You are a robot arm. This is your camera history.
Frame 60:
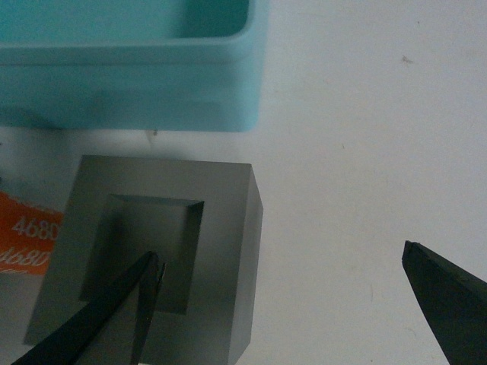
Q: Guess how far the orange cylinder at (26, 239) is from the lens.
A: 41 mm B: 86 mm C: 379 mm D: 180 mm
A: D
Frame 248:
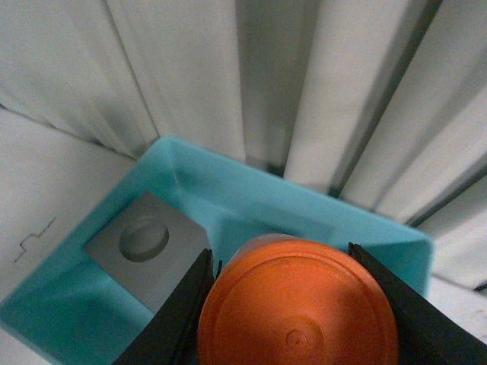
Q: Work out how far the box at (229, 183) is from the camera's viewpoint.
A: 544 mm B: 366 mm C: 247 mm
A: B
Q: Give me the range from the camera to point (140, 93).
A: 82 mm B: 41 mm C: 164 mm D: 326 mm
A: D
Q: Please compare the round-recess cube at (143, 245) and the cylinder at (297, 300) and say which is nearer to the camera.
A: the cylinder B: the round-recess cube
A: A
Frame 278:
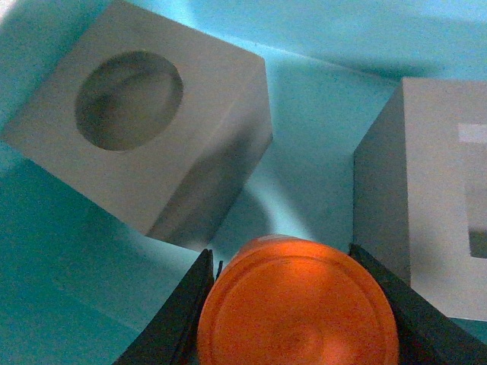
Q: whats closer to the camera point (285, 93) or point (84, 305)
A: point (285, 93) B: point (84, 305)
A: B
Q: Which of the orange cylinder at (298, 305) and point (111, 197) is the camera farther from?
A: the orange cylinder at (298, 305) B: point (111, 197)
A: B
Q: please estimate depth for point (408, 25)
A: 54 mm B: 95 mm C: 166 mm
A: C
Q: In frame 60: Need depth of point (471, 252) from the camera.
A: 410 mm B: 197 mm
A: B
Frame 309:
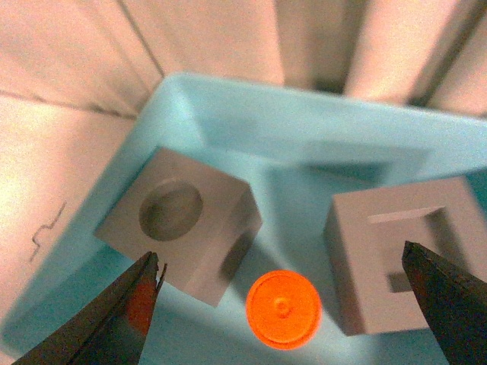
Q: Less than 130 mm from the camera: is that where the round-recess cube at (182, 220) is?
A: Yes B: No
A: B
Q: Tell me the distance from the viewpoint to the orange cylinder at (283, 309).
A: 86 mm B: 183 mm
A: B
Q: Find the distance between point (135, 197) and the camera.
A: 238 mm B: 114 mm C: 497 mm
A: A
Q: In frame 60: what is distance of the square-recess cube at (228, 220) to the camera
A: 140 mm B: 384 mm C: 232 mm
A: A
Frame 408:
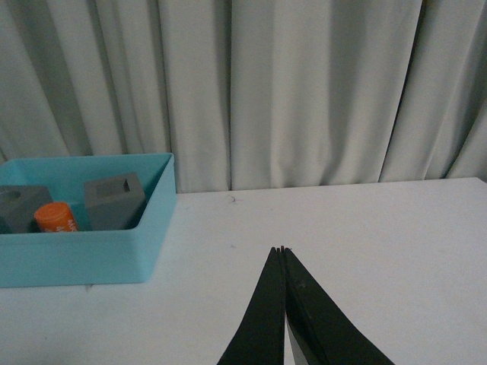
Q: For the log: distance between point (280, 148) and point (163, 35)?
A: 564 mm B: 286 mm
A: B
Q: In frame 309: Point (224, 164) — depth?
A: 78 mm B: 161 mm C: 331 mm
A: C
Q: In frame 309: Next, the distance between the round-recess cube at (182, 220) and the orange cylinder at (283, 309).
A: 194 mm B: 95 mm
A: B
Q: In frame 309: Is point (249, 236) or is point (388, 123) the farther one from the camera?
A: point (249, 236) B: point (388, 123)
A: A
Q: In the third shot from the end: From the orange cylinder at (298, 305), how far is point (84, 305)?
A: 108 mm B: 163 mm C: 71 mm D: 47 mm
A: B
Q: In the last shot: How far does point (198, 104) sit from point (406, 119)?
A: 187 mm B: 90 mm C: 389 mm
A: C
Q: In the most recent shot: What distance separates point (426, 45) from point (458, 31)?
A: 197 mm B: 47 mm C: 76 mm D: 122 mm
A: B
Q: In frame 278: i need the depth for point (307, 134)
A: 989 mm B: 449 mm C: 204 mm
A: C
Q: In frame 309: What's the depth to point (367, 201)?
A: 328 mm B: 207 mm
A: B
